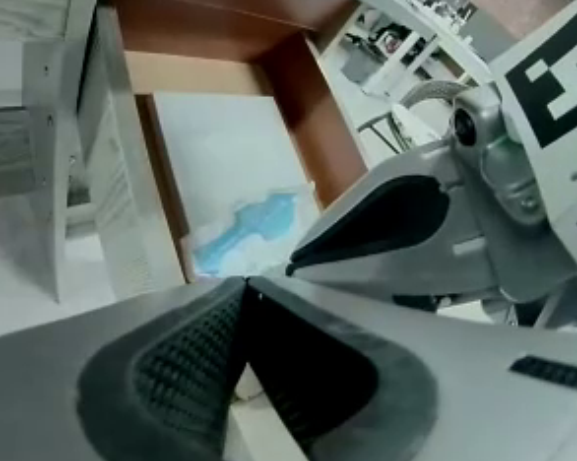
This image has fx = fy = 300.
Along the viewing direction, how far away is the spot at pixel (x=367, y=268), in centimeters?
Approximately 14.1cm.
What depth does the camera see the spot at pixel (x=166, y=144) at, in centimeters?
Maybe 16.2cm.
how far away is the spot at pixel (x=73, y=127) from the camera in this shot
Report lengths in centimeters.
About 15.0cm from the camera.
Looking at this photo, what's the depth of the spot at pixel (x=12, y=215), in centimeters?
Somewhere near 52.9cm.
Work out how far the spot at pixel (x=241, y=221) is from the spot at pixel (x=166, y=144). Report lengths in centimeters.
Somewhere around 6.4cm.
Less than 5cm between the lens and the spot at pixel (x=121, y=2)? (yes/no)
no
